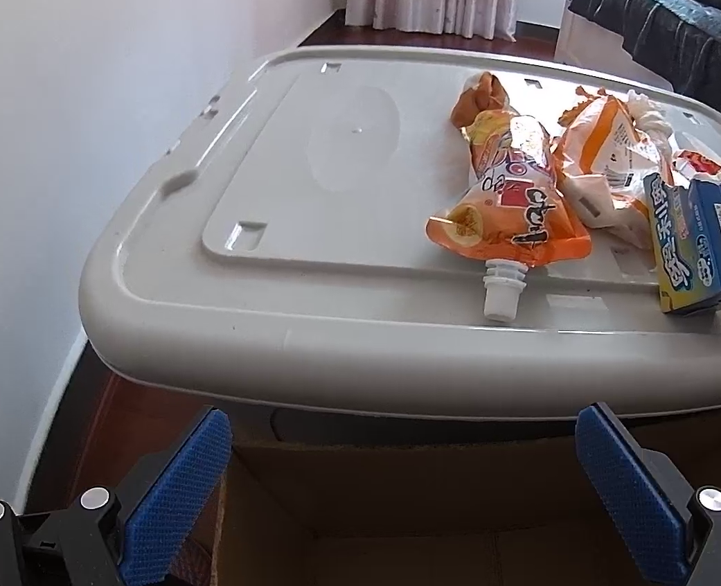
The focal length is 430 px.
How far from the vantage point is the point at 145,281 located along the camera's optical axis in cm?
21.5

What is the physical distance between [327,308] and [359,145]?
15.9 cm

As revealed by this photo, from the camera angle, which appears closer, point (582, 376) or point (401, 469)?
point (582, 376)

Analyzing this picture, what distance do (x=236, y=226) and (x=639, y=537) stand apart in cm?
24.0

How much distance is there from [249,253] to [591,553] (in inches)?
18.75

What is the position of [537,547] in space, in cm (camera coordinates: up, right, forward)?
(-28.8, 19.0, 38.6)

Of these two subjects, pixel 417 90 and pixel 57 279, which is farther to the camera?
pixel 57 279

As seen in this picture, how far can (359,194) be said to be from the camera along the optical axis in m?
0.26

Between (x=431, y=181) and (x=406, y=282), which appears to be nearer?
(x=406, y=282)

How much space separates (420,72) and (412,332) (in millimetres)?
350

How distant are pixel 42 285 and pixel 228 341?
0.44 meters

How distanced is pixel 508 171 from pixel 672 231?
0.10 metres

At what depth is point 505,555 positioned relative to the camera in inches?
15.17

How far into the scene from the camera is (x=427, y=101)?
1.197ft

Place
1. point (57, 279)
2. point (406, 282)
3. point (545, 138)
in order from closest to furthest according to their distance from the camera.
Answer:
point (406, 282)
point (545, 138)
point (57, 279)

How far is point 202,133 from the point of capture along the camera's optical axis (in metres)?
0.32

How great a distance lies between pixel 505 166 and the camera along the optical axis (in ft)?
0.69

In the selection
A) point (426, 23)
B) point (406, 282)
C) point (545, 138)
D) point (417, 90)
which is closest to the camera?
point (406, 282)

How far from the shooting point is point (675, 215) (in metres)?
0.18

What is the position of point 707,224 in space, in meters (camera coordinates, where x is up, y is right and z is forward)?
(0.034, 0.164, 0.151)

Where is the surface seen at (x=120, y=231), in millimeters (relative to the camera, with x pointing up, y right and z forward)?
(39, -154, 239)

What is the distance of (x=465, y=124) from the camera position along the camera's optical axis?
0.32 metres

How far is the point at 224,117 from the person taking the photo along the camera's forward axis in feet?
1.12
